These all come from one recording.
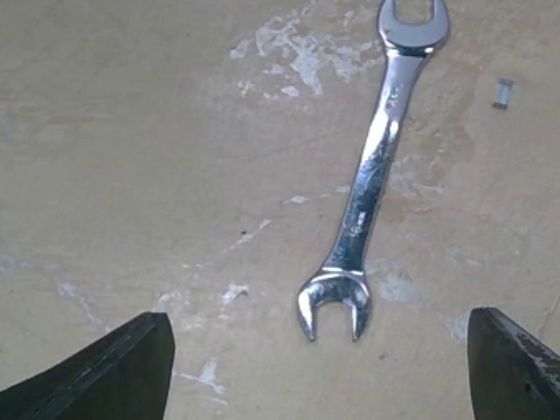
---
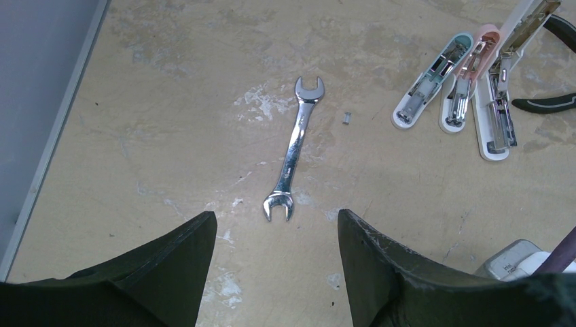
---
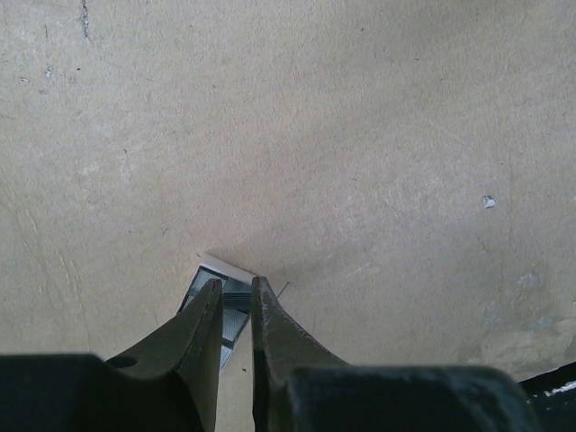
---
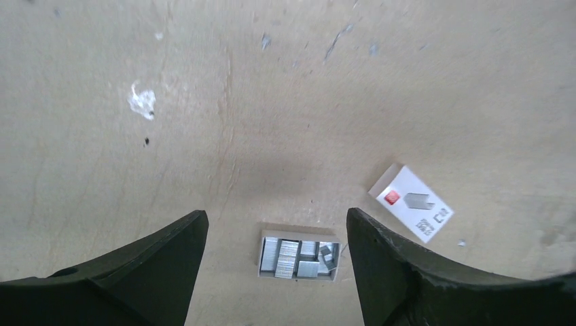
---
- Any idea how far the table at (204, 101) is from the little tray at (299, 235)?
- Roughly 11.0 cm.
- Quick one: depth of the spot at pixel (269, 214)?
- It's 20.4 cm away.
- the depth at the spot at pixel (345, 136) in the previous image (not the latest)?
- Maybe 16.0 cm.
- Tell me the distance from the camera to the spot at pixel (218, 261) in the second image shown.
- I'd say 30.9 cm.
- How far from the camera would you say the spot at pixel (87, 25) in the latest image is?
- The depth is 16.8 cm.
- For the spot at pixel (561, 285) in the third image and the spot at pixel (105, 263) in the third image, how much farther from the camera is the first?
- The spot at pixel (561, 285) in the third image is 2.5 cm farther back.
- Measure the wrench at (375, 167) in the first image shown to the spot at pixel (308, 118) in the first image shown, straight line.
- Around 4.0 cm.
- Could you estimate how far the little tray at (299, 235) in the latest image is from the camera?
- Maybe 20.7 cm.
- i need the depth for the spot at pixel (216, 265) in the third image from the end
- About 30.8 cm from the camera.
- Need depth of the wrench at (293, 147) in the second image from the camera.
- Its depth is about 33.2 cm.
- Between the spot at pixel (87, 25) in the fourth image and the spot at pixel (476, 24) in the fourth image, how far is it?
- Just about 25.0 cm.
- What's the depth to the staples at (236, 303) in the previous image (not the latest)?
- It's roughly 16.6 cm from the lens.
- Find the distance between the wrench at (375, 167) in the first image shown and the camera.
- Estimated at 32.9 cm.
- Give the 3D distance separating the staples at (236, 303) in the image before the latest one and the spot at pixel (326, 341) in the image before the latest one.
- Straight line: 4.9 cm.
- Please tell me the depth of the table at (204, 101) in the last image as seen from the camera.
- It's roughly 18.5 cm from the lens.
